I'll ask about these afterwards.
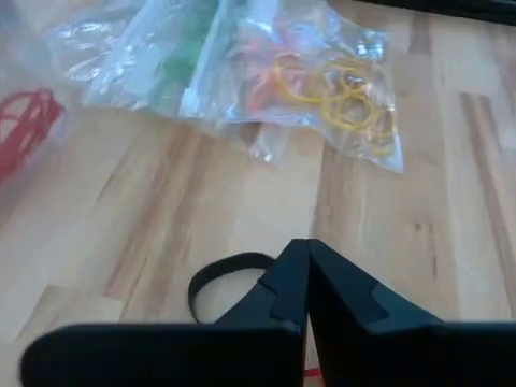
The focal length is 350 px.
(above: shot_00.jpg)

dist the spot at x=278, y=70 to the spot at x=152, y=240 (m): 0.163
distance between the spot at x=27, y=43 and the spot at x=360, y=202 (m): 0.305
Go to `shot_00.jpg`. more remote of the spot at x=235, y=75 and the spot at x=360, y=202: spot at x=235, y=75
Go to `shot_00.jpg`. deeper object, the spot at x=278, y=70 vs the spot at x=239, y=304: spot at x=278, y=70
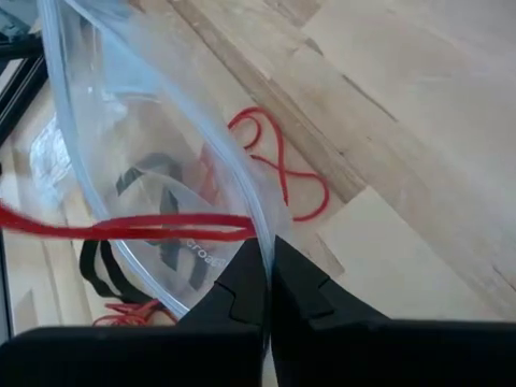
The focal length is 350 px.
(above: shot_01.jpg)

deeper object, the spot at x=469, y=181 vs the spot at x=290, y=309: spot at x=469, y=181
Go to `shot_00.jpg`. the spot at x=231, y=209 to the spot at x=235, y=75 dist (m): 0.110
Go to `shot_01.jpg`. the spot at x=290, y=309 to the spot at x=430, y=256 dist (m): 0.147
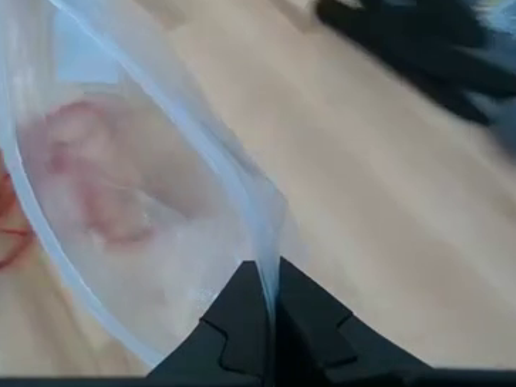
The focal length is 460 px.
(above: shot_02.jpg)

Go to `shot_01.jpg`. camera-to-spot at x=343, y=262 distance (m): 0.213
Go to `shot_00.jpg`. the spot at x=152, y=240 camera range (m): 0.205
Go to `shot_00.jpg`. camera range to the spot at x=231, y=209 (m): 0.217
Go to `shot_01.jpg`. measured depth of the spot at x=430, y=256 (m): 0.191
